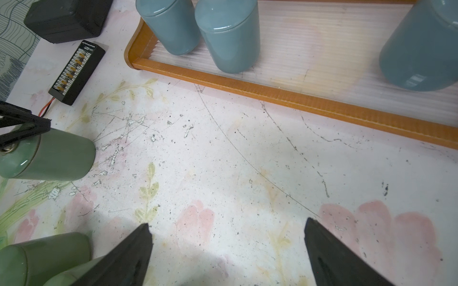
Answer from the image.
Compared with the fingertips, the sage green canister at (56,155) sits off to the side by 26.7 centimeters left.
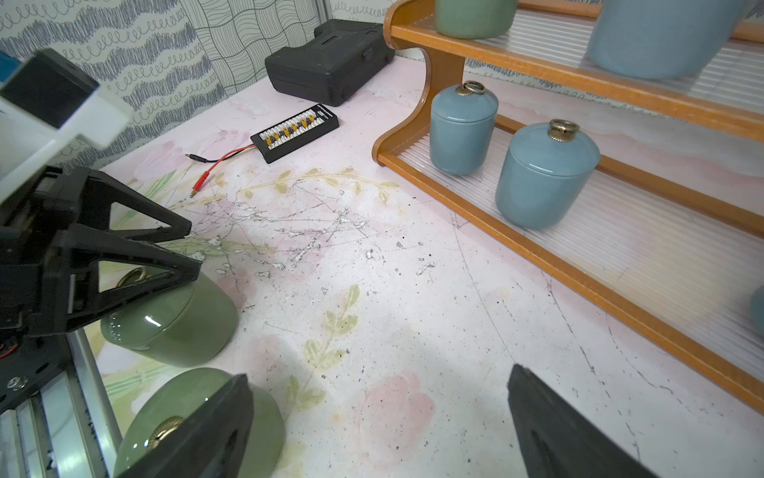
Compared with the fingertips, the green canister at (179,326) sits off to the side by 16.2 centimeters left.
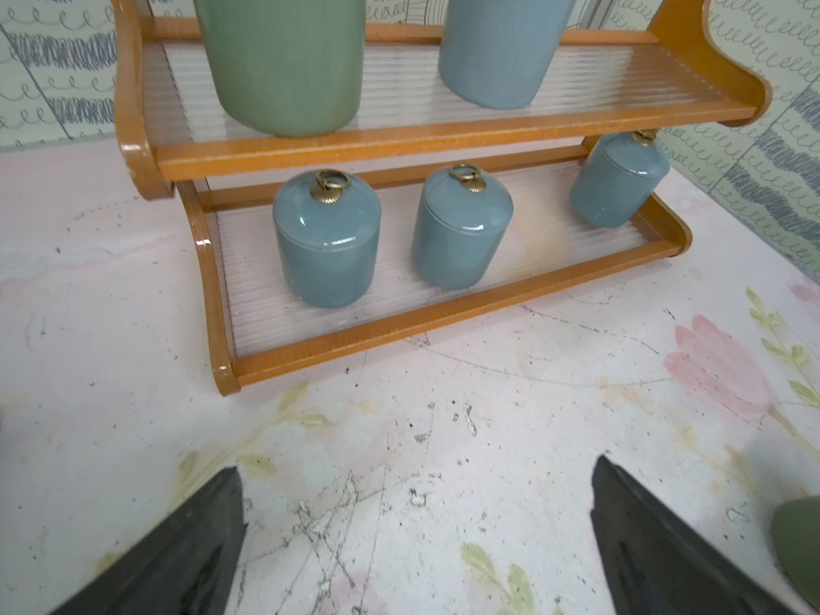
Compared with the fingertips, the sage green canister at (282,21) sits off to the side by 5.8 centimeters left.
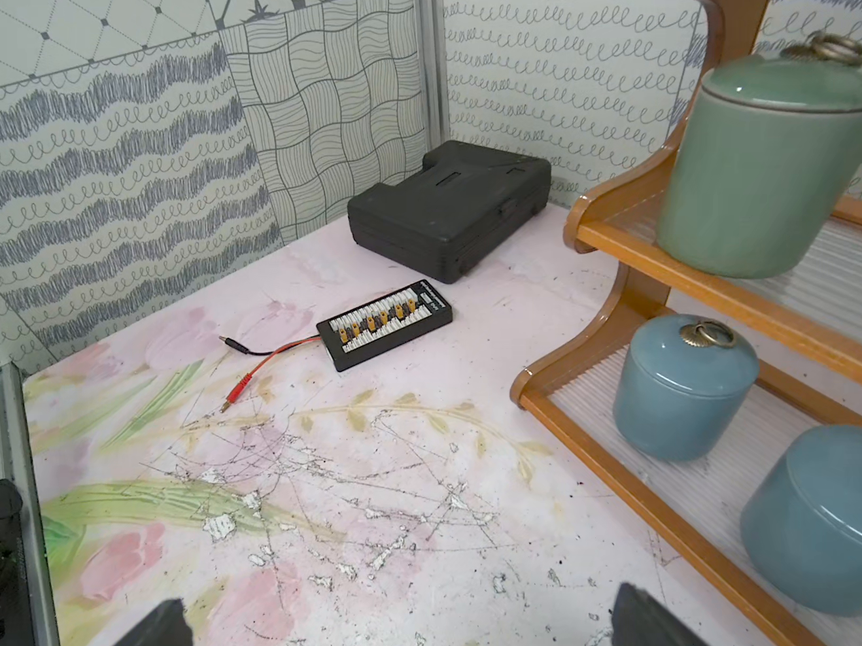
Compared with the fingertips, the black connector board at (406,314) sits off to the side by 0.5 centimeters right.
